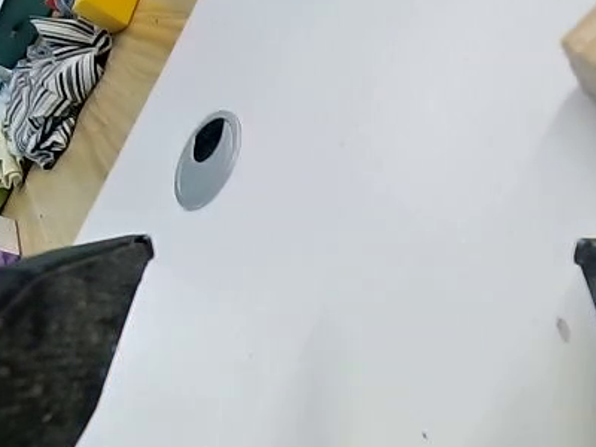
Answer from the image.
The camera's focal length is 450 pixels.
[request] Verify: the spot at (x=52, y=227) has smaller depth from the camera than the spot at (x=581, y=84). (yes/no)
[reply] no
[request] In terms of distance to the camera, which is greater: the spot at (x=562, y=172) or the spot at (x=66, y=271)? Answer in a sentence.
[reply] Looking at the spot at (x=562, y=172) and the spot at (x=66, y=271), the one further back is the spot at (x=562, y=172).
[request] the spot at (x=91, y=344) vs the spot at (x=237, y=109), which is further away
Answer in a sentence.
[reply] Comparing how far the spot at (x=91, y=344) and the spot at (x=237, y=109) are from the camera, the farther is the spot at (x=237, y=109).
[request] Estimate the camera's range to the spot at (x=279, y=236). Answer in a sentence.
[reply] Along the camera's viewing axis, the spot at (x=279, y=236) is 19.8 centimetres out.
[request] Give me the direct distance from the spot at (x=52, y=227) to the spot at (x=279, y=236). Answer in a sentence.
[reply] The actual distance between the spot at (x=52, y=227) and the spot at (x=279, y=236) is close to 38.7 centimetres.
